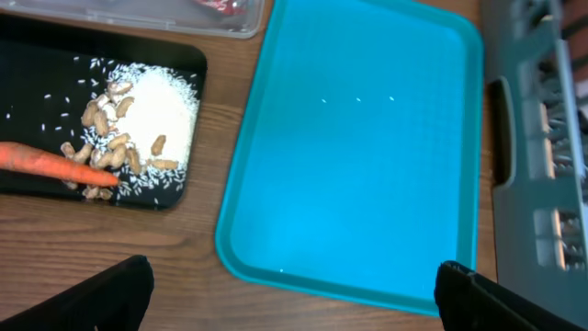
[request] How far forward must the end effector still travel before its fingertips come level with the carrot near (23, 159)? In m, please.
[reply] 0.191 metres or so.
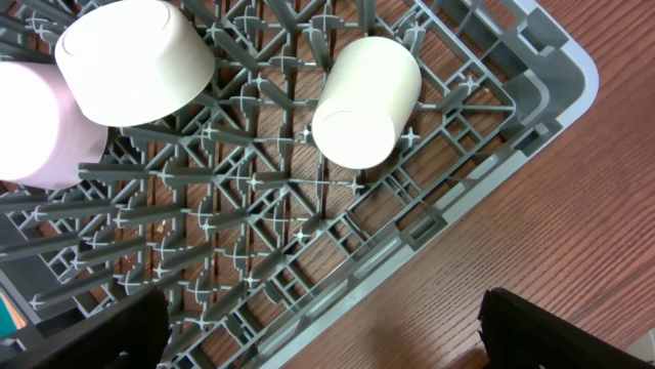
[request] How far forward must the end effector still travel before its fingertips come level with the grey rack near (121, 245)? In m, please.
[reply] 0.189 metres or so.
